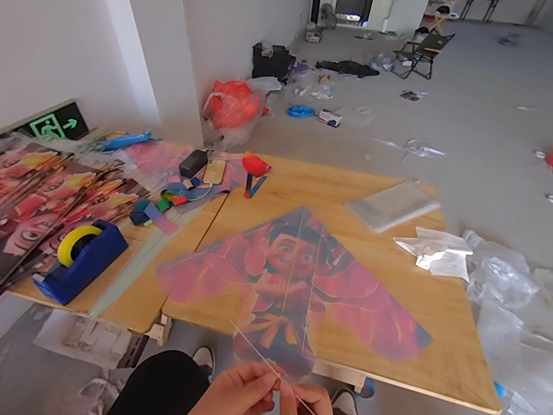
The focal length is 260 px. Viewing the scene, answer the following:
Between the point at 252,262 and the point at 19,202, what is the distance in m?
0.68

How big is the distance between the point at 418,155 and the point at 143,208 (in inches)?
81.63

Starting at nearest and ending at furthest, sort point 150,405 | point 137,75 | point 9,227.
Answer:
point 150,405, point 9,227, point 137,75

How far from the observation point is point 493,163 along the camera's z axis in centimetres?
204.6

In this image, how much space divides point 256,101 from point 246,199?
1.51 m

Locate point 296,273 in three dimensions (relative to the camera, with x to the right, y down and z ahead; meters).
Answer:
(0.055, 0.186, 0.734)

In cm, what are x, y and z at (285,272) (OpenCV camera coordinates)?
(2.5, 18.5, 73.2)

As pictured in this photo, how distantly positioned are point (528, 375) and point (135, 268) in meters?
1.49

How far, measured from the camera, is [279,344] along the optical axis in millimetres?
599

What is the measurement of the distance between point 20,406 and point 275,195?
110.4 centimetres

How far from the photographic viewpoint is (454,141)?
2.32 meters

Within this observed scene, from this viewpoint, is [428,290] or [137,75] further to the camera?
[137,75]

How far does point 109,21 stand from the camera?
45.52 inches

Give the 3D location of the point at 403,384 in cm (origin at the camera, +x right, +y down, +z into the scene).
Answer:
(27.2, 38.0, 56.3)

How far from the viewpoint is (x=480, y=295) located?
4.023 ft

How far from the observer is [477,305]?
3.913 ft

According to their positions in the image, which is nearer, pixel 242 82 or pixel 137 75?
pixel 137 75

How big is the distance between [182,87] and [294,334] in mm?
1629

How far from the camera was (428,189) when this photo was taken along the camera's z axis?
107.3 centimetres

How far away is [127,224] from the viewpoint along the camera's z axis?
0.81 m

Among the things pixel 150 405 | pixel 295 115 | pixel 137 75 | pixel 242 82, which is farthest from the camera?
pixel 295 115

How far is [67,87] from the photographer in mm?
1026
